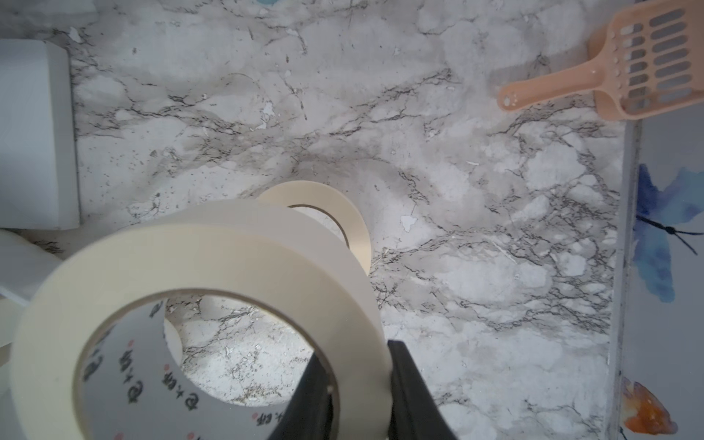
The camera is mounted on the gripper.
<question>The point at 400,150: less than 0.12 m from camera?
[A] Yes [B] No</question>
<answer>[B] No</answer>
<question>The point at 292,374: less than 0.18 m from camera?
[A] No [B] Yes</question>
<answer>[A] No</answer>
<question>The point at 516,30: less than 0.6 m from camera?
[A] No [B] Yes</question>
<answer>[B] Yes</answer>
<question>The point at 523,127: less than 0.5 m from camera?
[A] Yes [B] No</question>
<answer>[A] Yes</answer>
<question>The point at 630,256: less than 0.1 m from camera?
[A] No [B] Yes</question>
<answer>[A] No</answer>
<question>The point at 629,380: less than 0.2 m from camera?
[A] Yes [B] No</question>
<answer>[B] No</answer>
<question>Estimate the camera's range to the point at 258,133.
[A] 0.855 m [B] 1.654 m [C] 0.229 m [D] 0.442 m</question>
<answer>[C] 0.229 m</answer>
